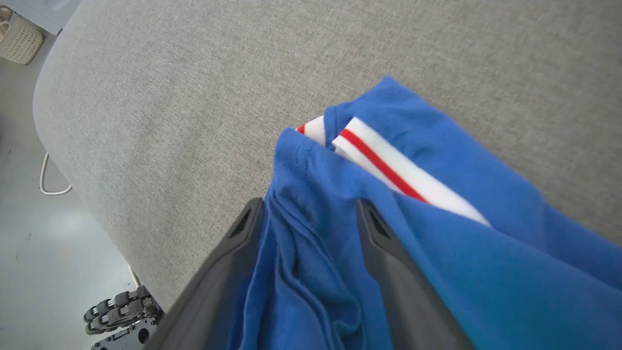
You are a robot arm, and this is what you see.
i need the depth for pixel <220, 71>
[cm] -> 17.7 cm
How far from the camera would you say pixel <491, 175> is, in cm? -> 9.2 cm
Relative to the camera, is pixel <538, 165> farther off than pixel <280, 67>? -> no
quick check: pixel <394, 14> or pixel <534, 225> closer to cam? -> pixel <534, 225>
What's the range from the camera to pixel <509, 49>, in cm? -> 12.1 cm
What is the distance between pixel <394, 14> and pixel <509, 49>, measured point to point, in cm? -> 6.7 cm
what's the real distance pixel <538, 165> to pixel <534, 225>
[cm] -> 3.7 cm
